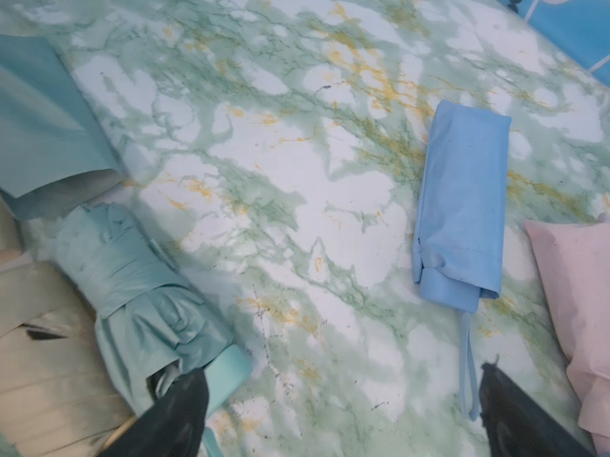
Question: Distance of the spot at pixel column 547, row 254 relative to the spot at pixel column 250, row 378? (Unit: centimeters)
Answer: Straight line: 27.7 cm.

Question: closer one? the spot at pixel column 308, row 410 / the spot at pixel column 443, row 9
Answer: That's the spot at pixel column 308, row 410.

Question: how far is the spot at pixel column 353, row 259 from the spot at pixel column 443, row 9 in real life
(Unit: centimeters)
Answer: roughly 32.2 cm

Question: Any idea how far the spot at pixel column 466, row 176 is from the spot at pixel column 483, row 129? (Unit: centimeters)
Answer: Around 5.2 cm, point to point.

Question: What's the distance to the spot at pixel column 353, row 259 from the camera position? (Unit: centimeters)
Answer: It's roughly 26.7 cm from the lens.

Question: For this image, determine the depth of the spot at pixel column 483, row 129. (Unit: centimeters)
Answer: 25.3 cm.

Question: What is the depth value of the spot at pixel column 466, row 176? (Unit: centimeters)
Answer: About 24.1 cm.

